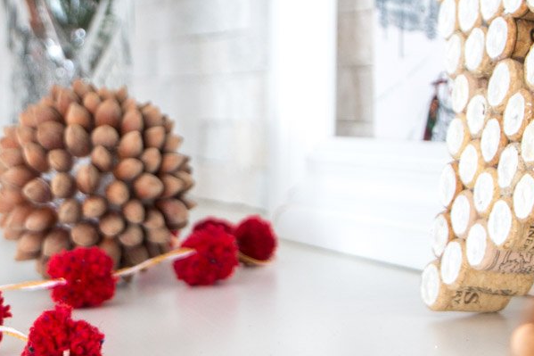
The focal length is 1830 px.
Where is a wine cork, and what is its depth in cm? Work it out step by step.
Pixel: (481, 277)
Edges: (439, 262), (529, 287)
Size in the image = √((529 - 439)² + (287 - 262)²) = 93 px
Actual size ≈ 4.0 cm
Depth = focal length · actual size / size in the image = 1830 · 4.0 / 93 = 78.7 cm
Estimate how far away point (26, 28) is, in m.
1.23
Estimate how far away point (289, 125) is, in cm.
115.1
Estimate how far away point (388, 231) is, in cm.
97.9
